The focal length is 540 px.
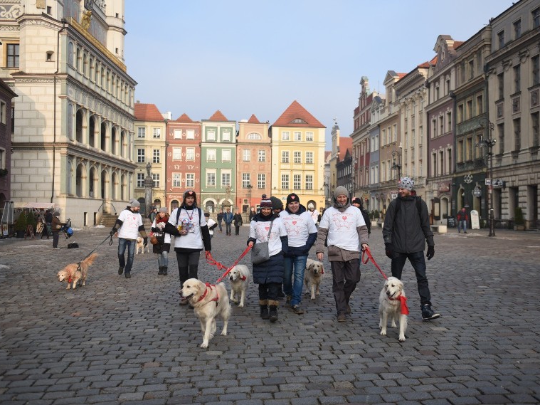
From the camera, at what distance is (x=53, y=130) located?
45693 mm

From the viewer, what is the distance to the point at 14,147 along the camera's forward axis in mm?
45855

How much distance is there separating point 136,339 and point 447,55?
47.0m

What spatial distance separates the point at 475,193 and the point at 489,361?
1453 inches

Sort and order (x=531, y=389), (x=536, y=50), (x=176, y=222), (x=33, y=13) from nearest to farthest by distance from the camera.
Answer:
(x=531, y=389)
(x=176, y=222)
(x=536, y=50)
(x=33, y=13)

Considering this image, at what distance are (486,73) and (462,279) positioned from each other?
105ft

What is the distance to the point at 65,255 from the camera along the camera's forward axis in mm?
19592

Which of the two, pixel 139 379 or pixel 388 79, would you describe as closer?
pixel 139 379

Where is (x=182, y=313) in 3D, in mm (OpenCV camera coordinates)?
(-1364, 1732, 8467)

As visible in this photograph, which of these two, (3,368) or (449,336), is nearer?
(3,368)

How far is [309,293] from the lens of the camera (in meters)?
10.5

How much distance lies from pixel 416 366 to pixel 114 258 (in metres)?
14.7

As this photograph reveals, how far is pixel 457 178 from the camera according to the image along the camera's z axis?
45125mm

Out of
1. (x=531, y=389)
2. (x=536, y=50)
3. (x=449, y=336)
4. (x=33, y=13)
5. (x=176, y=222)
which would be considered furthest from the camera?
(x=33, y=13)

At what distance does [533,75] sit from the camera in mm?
34070

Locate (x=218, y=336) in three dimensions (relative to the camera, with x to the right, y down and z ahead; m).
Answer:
(-0.67, 1.72, 6.98)

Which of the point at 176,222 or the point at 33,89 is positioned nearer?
the point at 176,222

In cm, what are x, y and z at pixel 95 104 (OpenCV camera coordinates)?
(-1700, -951, 5314)

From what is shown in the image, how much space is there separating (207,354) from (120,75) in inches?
2345

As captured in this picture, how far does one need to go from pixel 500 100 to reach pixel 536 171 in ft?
23.0

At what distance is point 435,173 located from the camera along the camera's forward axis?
165 ft

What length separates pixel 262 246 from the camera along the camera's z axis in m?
7.89

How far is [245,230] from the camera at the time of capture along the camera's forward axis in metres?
45.6
